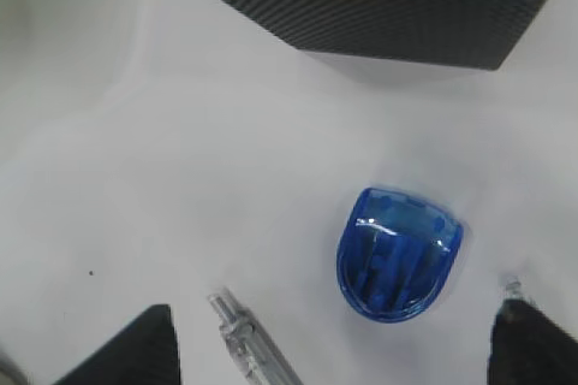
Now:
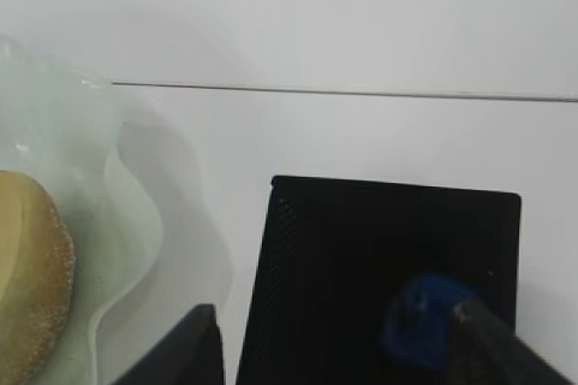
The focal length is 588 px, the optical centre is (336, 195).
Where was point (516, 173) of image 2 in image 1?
out of view
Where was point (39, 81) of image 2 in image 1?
out of view
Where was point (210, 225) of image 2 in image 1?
out of view
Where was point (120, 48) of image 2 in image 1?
out of view
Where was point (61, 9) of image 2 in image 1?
out of view
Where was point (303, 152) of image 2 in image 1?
out of view
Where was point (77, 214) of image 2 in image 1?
out of view
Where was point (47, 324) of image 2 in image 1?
out of view
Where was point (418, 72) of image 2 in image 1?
out of view
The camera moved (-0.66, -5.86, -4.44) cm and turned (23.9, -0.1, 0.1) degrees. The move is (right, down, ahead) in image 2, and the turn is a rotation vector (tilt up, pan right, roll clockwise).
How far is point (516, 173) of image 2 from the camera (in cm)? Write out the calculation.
Same point in image 1: out of view, so can't triangulate
Depth ≈ 27.0 cm
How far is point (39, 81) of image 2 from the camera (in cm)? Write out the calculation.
Same point in image 1: out of view, so can't triangulate
Depth ≈ 28.1 cm
